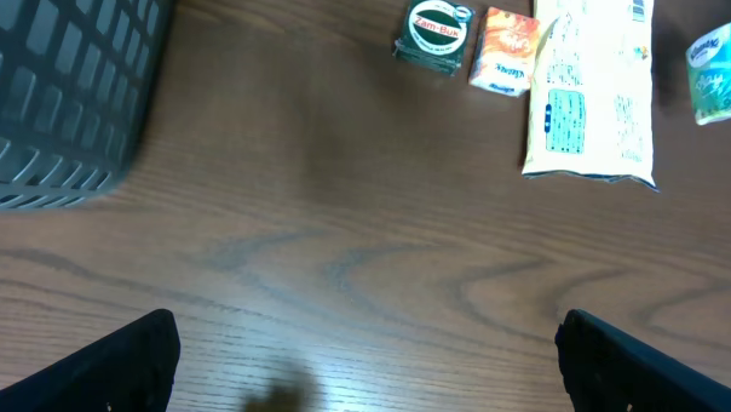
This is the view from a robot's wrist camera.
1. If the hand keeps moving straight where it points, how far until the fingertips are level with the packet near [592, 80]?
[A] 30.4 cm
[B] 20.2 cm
A
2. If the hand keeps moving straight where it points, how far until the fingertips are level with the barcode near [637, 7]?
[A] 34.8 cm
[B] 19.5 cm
A
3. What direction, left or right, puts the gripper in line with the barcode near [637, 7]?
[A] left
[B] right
B
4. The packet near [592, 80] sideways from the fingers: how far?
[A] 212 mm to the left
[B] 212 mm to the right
B
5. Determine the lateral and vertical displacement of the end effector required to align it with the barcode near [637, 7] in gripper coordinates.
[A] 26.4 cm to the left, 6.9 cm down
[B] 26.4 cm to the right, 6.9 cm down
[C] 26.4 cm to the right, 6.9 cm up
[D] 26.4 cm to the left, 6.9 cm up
C
